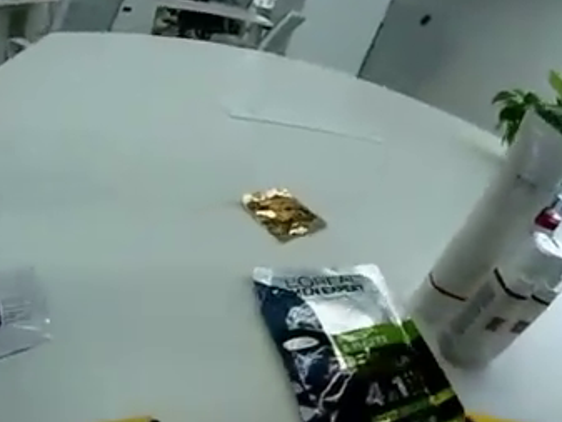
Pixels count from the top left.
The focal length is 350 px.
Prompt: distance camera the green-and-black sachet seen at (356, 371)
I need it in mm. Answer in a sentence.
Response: The estimated depth of the green-and-black sachet seen at (356, 371) from the camera is 209 mm.

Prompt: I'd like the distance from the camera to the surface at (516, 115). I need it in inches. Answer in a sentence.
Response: The distance from the camera to the surface at (516, 115) is 34.1 in.

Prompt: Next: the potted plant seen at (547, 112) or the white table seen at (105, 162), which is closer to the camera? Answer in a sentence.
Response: From the camera's viewpoint, the closer of the potted plant seen at (547, 112) and the white table seen at (105, 162) is the white table.

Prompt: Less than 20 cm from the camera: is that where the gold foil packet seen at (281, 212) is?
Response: nope

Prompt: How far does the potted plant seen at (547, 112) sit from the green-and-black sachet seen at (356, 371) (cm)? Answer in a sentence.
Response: Taking depth into account, the green-and-black sachet seen at (356, 371) and the potted plant seen at (547, 112) are 96.7 cm apart.

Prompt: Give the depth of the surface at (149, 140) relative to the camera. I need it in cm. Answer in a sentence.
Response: In this image, the depth of the surface at (149, 140) is roughly 38.0 cm.

